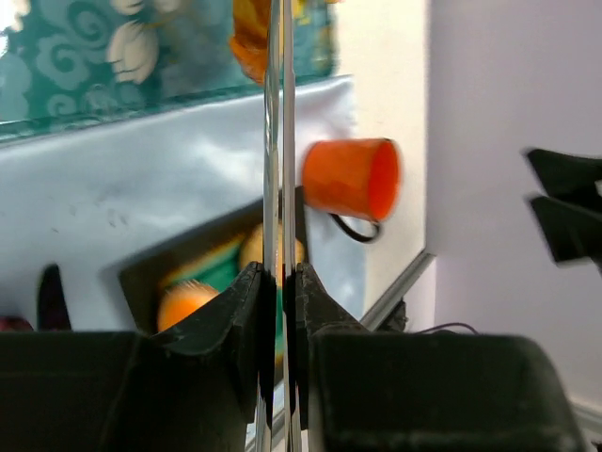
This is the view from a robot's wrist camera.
What's the distance to the spot at <525, 65> from the camera position? Tell me briefly.
That's 61.7 centimetres.
What is the depth value of the spot at <16, 274>? Tell me briefly.
About 21.5 centimetres from the camera.
Find how much deeper the spot at <152, 324> is than the spot at <220, 432> in this image. Tell me briefly.
Roughly 19.9 centimetres farther from the camera.
Say the depth of the spot at <32, 96>. Tell me briefly.
About 20.7 centimetres from the camera.
Distance, the spot at <511, 194> to the spot at <341, 69>? Tell me briefly.
About 46.7 centimetres apart.
the spot at <511, 194> vs the spot at <341, 69>, which is further away
Tell me briefly.
I'd go with the spot at <511, 194>.
